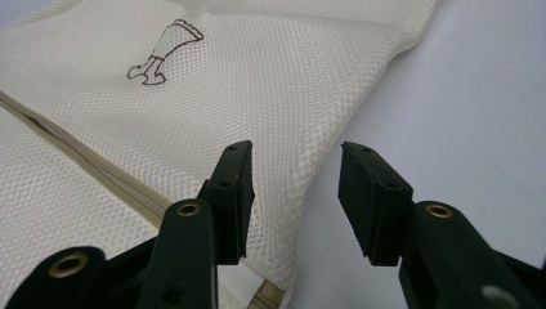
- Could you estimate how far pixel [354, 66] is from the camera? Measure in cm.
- 18.5cm
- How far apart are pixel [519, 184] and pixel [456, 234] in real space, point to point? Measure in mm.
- 134mm
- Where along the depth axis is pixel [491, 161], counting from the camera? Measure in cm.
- 16.4cm
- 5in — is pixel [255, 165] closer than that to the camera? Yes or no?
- no
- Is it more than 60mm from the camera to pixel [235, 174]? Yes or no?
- yes
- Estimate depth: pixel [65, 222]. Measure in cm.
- 16.5cm
